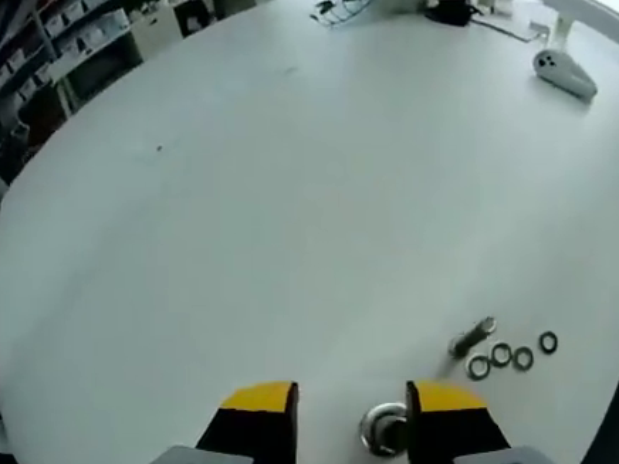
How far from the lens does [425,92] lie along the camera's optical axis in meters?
0.36

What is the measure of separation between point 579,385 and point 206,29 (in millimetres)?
1154

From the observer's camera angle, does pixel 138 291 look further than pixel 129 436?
Yes

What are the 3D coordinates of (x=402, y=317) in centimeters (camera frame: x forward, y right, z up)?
(20.9, 6.8, -6.3)

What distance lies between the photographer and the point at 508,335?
18.2 centimetres

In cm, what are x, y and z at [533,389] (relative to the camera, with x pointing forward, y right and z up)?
(15.4, 16.2, -11.6)

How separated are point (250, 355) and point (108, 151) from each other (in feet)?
1.49

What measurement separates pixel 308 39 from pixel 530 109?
44.5 cm

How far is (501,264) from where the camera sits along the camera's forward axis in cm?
21.5

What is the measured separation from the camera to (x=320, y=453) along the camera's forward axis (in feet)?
0.54

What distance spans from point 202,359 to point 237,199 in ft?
0.52

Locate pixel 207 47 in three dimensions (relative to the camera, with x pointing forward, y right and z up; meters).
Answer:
(0.632, -0.271, 0.467)

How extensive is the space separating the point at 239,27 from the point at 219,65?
0.29 metres

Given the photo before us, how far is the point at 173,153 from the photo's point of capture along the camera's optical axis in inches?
14.71

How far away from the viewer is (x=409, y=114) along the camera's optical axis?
34.0cm

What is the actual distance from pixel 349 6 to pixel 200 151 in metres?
0.60

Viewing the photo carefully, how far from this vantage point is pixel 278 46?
534 mm

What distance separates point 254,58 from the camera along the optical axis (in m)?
0.51

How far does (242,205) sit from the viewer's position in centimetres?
29.6

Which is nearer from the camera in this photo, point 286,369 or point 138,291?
point 286,369

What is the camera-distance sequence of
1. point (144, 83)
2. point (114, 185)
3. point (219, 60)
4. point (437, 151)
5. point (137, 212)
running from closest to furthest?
point (437, 151) → point (137, 212) → point (114, 185) → point (219, 60) → point (144, 83)

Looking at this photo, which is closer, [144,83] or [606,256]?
[606,256]

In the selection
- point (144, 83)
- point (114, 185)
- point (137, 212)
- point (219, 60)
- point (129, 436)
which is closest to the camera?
point (129, 436)
